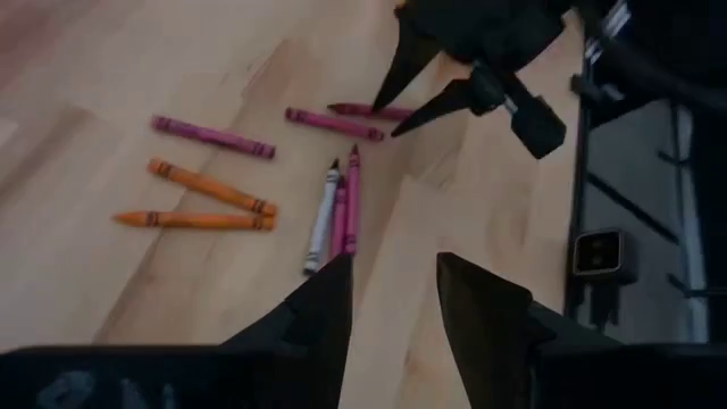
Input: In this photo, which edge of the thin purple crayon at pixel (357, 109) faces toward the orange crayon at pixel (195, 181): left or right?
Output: left
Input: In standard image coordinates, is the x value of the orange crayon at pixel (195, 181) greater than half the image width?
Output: no
